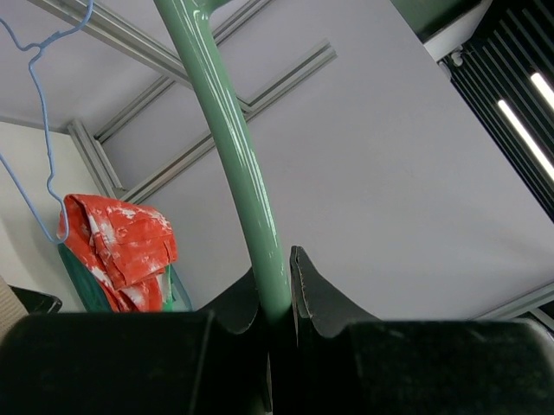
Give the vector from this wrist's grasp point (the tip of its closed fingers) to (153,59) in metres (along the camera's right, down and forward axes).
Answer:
(-0.187, -0.236, 0.339)

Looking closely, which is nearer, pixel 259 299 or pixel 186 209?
pixel 259 299

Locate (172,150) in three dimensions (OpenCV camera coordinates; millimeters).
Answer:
(-340, -179, 1056)

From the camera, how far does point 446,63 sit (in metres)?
3.168

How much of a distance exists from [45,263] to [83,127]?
478 mm

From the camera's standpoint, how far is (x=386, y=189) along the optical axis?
2.836ft

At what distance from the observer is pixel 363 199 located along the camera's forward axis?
882 mm

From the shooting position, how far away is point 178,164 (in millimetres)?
882

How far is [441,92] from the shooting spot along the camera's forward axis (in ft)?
2.689

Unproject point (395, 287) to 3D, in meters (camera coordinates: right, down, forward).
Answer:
(0.291, 0.204, 0.864)

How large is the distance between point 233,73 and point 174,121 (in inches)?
9.40

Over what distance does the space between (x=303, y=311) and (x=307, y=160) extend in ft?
2.830

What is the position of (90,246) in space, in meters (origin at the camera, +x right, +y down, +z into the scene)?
(-0.385, 0.078, 0.677)

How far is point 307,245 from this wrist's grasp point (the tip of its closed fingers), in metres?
0.789

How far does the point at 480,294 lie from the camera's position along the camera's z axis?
80.5cm

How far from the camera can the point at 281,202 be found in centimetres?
94.8

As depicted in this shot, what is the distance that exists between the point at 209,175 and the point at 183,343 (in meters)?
1.022

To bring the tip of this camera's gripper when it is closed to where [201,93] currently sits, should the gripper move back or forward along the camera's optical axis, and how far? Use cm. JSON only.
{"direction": "back", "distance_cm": 7.2}

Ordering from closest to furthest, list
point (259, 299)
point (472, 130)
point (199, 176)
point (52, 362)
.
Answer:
1. point (52, 362)
2. point (259, 299)
3. point (472, 130)
4. point (199, 176)

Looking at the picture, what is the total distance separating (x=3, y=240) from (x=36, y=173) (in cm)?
21.8

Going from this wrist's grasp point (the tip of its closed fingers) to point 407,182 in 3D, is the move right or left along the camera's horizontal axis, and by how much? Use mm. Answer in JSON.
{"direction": "right", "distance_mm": 316}

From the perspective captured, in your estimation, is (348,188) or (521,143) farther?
(521,143)

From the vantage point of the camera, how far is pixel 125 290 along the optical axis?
700 mm

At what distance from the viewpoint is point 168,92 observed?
3.458ft

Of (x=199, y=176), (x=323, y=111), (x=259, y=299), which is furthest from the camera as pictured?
(x=199, y=176)

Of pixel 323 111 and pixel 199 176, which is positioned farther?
pixel 199 176
